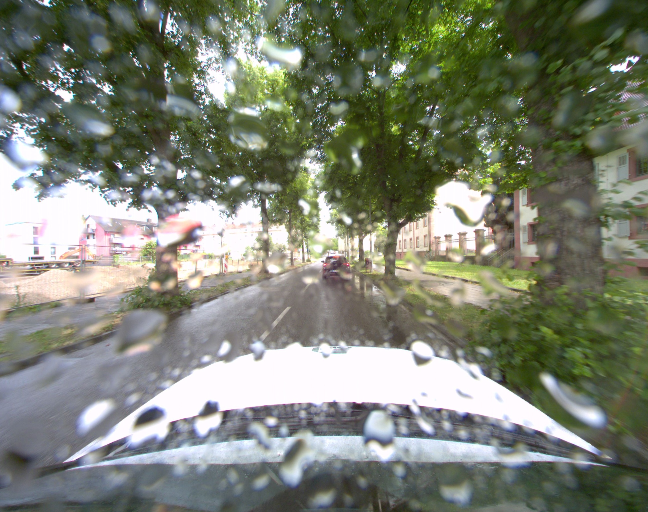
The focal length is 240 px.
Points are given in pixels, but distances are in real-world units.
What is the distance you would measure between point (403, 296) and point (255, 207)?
62.5 feet

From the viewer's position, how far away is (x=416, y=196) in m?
11.8

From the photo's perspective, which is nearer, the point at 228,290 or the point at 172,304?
the point at 172,304

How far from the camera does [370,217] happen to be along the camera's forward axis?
24060 millimetres

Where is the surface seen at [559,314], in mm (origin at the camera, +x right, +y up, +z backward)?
(2618, -667, -2745)

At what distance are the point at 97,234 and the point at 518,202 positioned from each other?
300ft

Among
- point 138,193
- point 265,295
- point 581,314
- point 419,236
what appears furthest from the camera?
point 419,236

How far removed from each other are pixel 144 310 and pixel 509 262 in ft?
80.8

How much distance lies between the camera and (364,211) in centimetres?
2395

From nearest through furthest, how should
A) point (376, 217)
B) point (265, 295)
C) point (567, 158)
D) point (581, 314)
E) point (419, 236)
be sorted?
point (581, 314), point (567, 158), point (265, 295), point (376, 217), point (419, 236)

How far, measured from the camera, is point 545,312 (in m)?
2.84

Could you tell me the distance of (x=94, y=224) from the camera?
2620 inches

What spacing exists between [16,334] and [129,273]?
41861 mm

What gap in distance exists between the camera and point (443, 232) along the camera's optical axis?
37579 mm

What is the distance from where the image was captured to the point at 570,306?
9.31ft

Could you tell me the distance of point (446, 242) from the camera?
107ft

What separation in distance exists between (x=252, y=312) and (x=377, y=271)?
16.7m

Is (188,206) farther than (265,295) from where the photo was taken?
No

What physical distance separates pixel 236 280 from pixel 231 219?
6.94 meters

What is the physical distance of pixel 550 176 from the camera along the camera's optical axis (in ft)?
9.88

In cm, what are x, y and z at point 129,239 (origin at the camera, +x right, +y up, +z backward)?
(-5869, 434, -7154)

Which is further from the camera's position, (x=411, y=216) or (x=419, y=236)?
(x=419, y=236)

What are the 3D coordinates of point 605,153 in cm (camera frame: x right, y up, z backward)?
(316, 114, -277)
